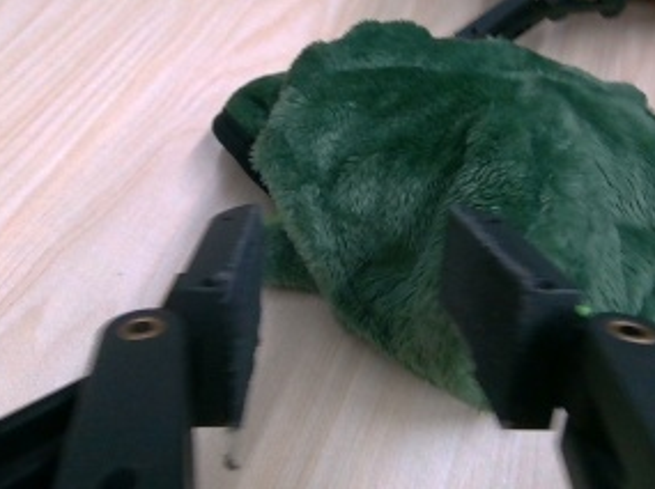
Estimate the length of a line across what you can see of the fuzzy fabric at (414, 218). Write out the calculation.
Actual size ≈ 14.1 cm
Edges: (274, 284), (651, 109)
Apparent size = √((651 - 274)² + (284 - 109)²) = 416 px
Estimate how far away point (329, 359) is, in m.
0.178
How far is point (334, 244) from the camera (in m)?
0.153
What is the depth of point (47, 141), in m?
0.209
